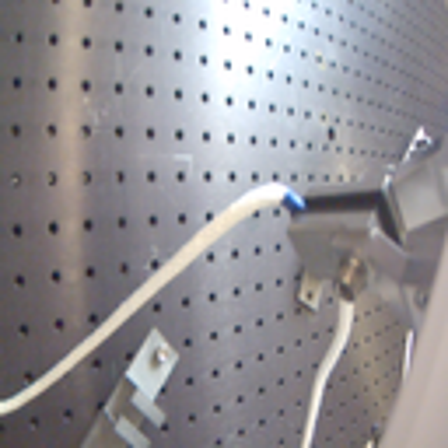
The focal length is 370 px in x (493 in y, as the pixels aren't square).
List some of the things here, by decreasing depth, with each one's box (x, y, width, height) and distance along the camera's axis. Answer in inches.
metal bracket: [298, 270, 28, 42]; 14.6 in
metal bracket: [80, 329, 98, 119]; 9.4 in

